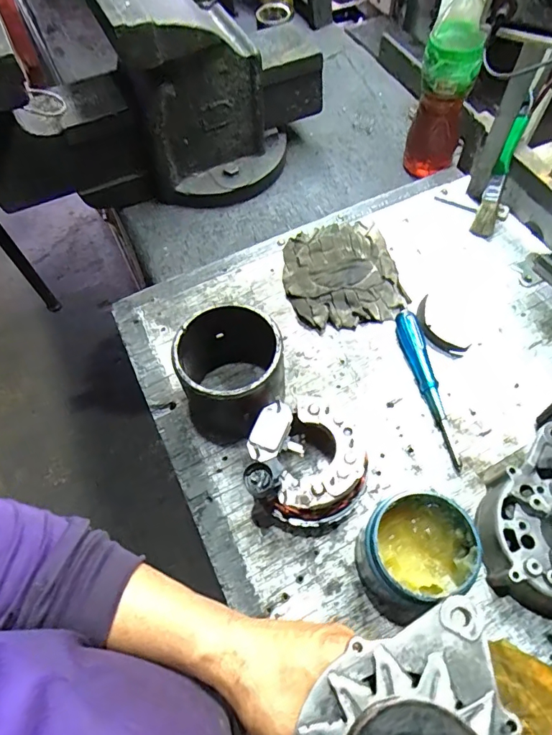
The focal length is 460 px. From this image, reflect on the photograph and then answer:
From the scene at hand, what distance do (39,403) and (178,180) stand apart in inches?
44.81

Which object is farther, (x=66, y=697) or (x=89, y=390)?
(x=89, y=390)

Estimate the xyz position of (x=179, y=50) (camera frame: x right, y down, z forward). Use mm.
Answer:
(-119, -391, 569)

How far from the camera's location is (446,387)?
0.546 m

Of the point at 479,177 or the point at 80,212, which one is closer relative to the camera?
the point at 479,177

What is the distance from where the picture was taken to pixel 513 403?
0.534 metres

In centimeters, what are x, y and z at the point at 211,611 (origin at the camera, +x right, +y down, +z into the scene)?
(-4.8, 18.2, 34.5)

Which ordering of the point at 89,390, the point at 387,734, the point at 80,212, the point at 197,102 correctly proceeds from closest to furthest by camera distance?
the point at 387,734 → the point at 197,102 → the point at 89,390 → the point at 80,212

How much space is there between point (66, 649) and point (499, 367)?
1.686ft

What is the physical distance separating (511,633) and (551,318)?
376 mm

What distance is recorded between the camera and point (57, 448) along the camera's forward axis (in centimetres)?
146.0

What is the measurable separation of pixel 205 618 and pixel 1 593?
13.9 centimetres

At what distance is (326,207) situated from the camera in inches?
30.04

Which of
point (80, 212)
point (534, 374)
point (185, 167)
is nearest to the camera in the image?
point (534, 374)

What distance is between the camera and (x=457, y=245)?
0.653m

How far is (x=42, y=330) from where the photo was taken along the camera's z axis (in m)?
1.627

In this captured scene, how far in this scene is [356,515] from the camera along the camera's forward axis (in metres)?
0.481

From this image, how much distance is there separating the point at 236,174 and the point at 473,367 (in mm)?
470

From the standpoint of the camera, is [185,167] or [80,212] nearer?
[185,167]

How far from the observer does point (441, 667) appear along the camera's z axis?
26.9 centimetres

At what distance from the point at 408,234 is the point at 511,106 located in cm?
19.2

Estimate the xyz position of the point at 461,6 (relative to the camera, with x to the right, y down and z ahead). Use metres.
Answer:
(0.240, -0.468, 0.598)

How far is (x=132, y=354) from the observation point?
1.929 feet
